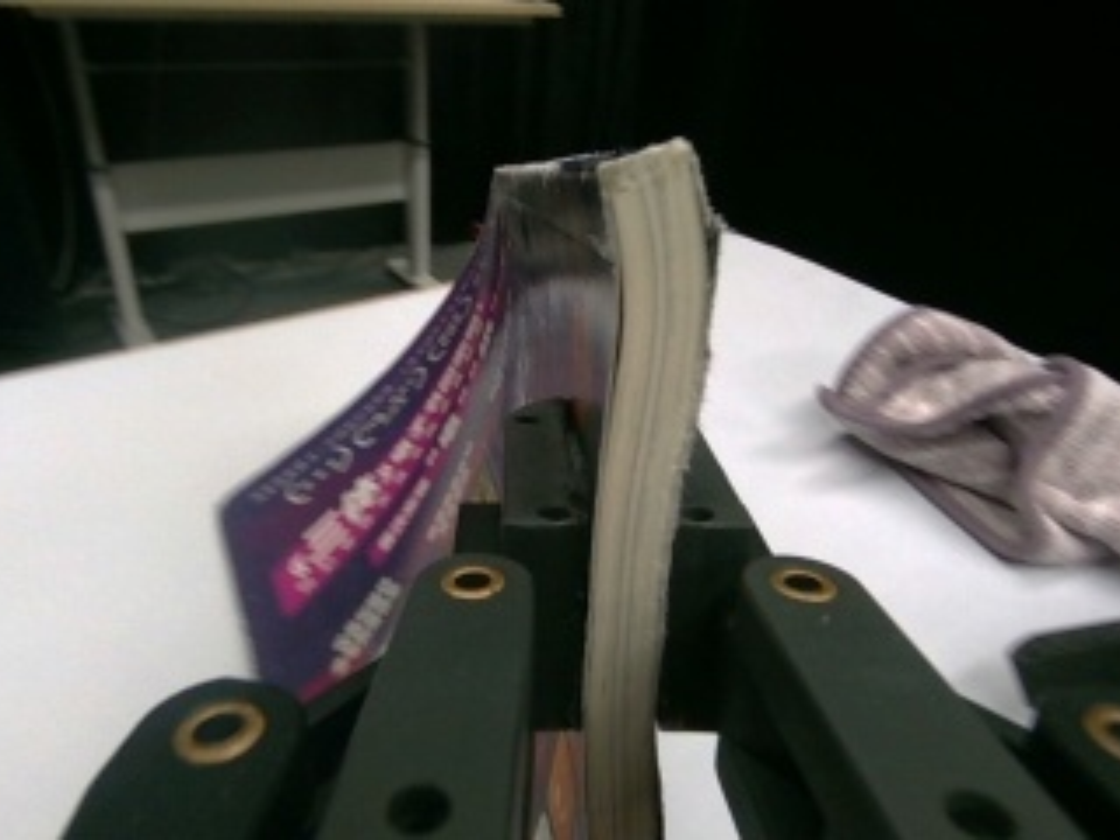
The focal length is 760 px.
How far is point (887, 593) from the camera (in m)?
0.305
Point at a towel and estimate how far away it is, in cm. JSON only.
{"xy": [1034, 446], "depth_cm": 33.6}
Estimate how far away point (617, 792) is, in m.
0.076
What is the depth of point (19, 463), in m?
0.335
